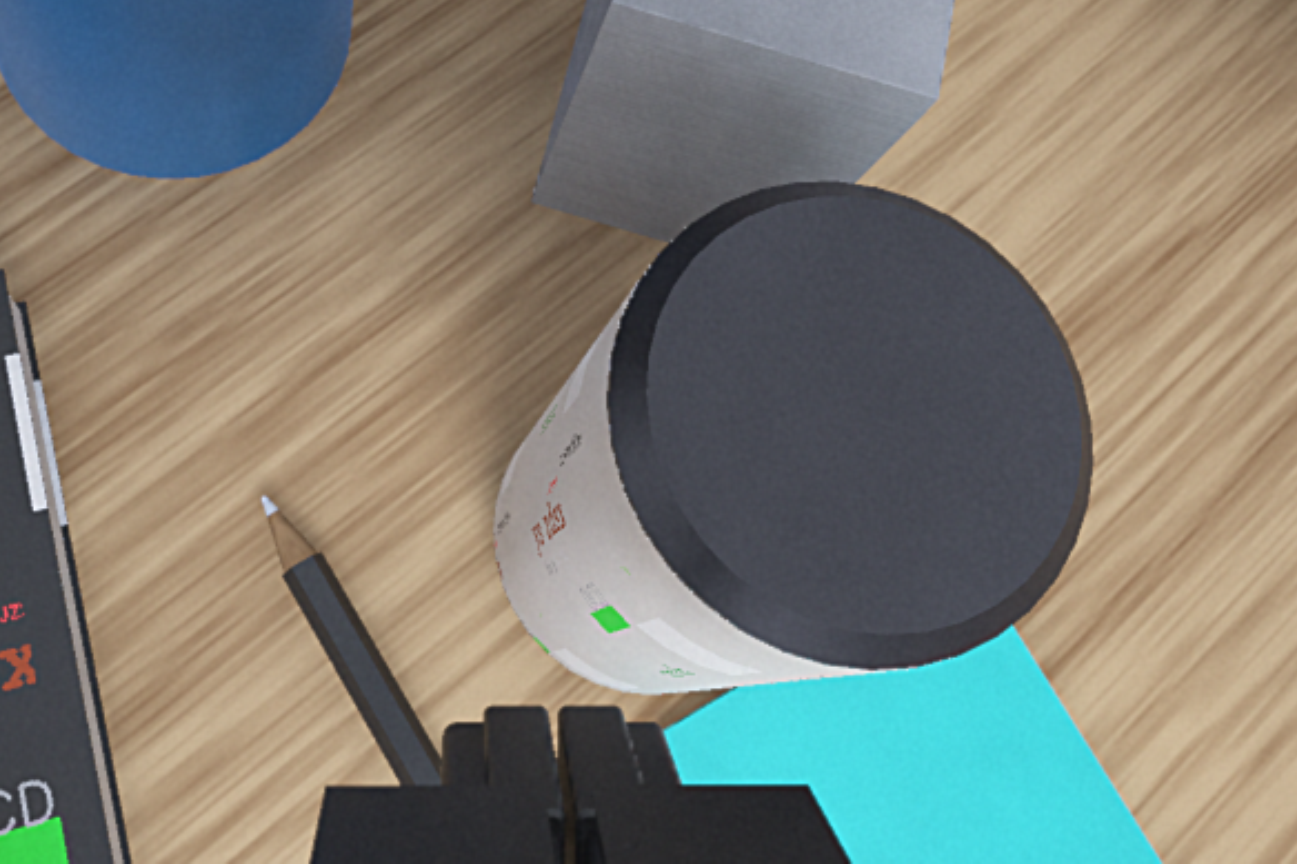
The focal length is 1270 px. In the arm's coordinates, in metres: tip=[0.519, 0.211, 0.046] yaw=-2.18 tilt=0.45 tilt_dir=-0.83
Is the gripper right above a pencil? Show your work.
Pencil: pixel (354, 656)
Where the gripper would land: (445, 748)
Offset right in the picture ≈ -0.020 m
Offset up in the picture ≈ 0.018 m
Picture right, in the arm's axes = (cos(yaw), sin(yaw)) = (cos(-2.18), sin(-2.18)) = (-0.572, -0.820)
Picture up, in the arm's axes = (-sin(yaw), cos(yaw)) = (0.820, -0.572)
Move = offset right × picture right + offset up × picture up = -0.020 × (-0.572, -0.820) + 0.018 × (0.820, -0.572) = (0.026, 0.006) m
Target = tip + move = (0.519, 0.211) + (0.026, 0.006) = (0.545, 0.217) m
Length of the move = √(0.026² + 0.006²) = 0.027 m
Lined up (within 0.02 m)? 0.027 ≥ 0.02, so no
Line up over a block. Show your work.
Block: pixel (762, 3)
Where the gripper would land: (445, 748)
Offset right in the picture ≈ 0.046 m
Offset up in the picture ≈ 0.124 m
Picture right, in the arm's axes = (cos(yaw), sin(yaw)) = (cos(-2.18), sin(-2.18)) = (-0.572, -0.820)
Picture up, in the arm's axes = (-sin(yaw), cos(yaw)) = (0.820, -0.572)
Move = offset right × picture right + offset up × picture up = 0.046 × (-0.572, -0.820) + 0.124 × (0.820, -0.572) = (0.075, -0.109) m
Target = tip + move = (0.519, 0.211) + (0.075, -0.109) = (0.594, 0.102) m
Length of the move = √(0.075² + (-0.109)²) = 0.132 m
Lined up before moving (within 0.02 m)? 0.132 ≥ 0.02, so no
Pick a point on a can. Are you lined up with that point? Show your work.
Can: pixel (800, 454)
Where the gripper would land: (445, 748)
Offset right in the picture ≈ 0.034 m
Offset up in the picture ≈ 0.037 m
Picture right, in the arm's axes = (cos(yaw), sin(yaw)) = (cos(-2.18), sin(-2.18)) = (-0.572, -0.820)
Picture up, in the arm's axes = (-sin(yaw), cos(yaw)) = (0.820, -0.572)
Move = offset right × picture right + offset up × picture up = 0.034 × (-0.572, -0.820) + 0.037 × (0.820, -0.572) = (0.011, -0.049) m
Target = tip + move = (0.519, 0.211) + (0.011, -0.049) = (0.530, 0.162) m
Length of the move = √(0.011² + (-0.049)²) = 0.050 m
Lined up (within 0.02 m)? 0.050 ≥ 0.02, so no
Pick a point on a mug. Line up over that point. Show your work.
Mug: pixel (158, 12)
Where the gripper would land: (445, 748)
Offset right in the picture ≈ -0.058 m
Offset up in the picture ≈ 0.125 m
Picture right, in the arm's axes = (cos(yaw), sin(yaw)) = (cos(-2.18), sin(-2.18)) = (-0.572, -0.820)
Picture up, in the arm's axes = (-sin(yaw), cos(yaw)) = (0.820, -0.572)
Move = offset right × picture right + offset up × picture up = -0.058 × (-0.572, -0.820) + 0.125 × (0.820, -0.572) = (0.136, -0.024) m
Target = tip + move = (0.519, 0.211) + (0.136, -0.024) = (0.655, 0.187) m
Length of the move = √(0.136² + (-0.024)²) = 0.138 m
Lined up before moving (within 0.02 m)? 0.138 ≥ 0.02, so no
